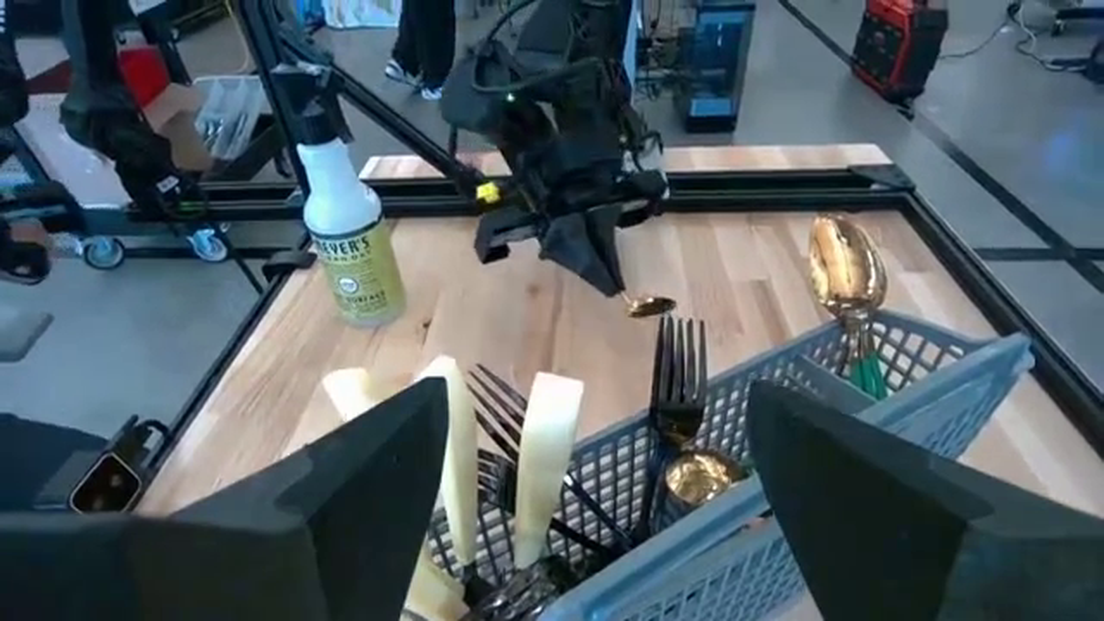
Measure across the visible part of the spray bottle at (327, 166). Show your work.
True size ~ 24.2 cm
Opposite edges: (294, 66), (380, 324)
Size in pixels = sqrt((380 - 294)**2 + (324 - 66)**2) = 272 px
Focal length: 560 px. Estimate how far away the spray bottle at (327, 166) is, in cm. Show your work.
Distance from the camera = focal length * true size / size in pixels = 560 * 24.2 / 272 = 49.8 cm
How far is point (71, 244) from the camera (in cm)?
203.9
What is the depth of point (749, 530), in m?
0.220
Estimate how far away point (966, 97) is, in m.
2.701
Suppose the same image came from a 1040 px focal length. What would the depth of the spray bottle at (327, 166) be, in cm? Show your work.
Distance from the camera = focal length * true size / size in pixels = 1040 * 24.2 / 272 = 92.5 cm
